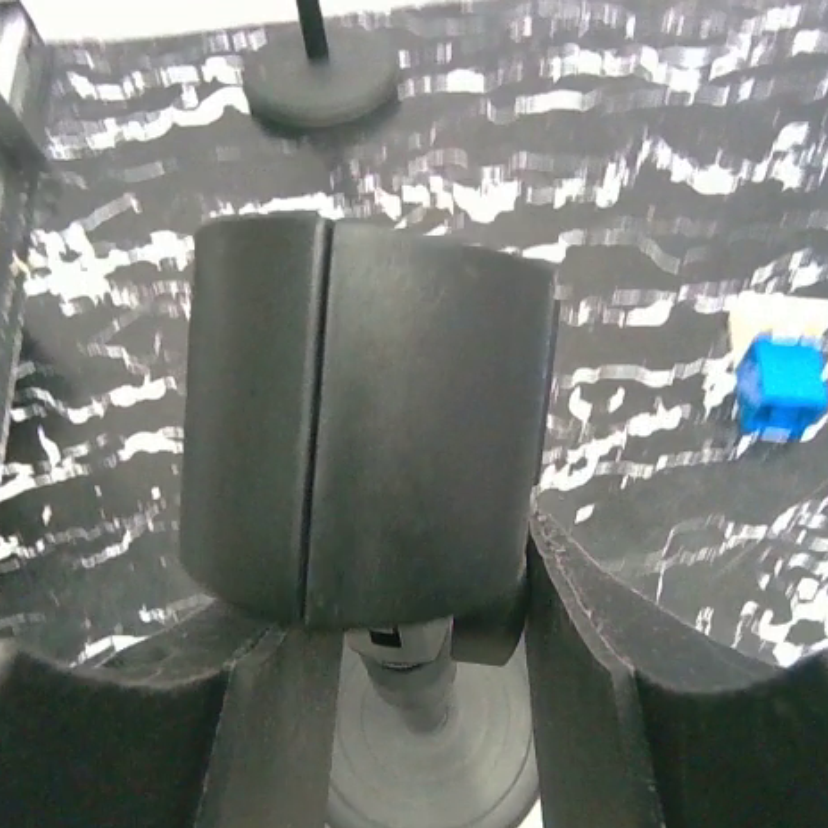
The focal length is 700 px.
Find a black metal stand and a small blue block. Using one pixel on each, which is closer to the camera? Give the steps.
Black metal stand: at (320, 84), depth ≈ 48.6 cm
Small blue block: at (784, 391), depth ≈ 34.2 cm
Comparison: 34.2 < 48.6
Closer: small blue block
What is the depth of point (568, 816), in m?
0.085
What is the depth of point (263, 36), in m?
0.547
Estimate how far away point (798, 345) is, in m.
0.354
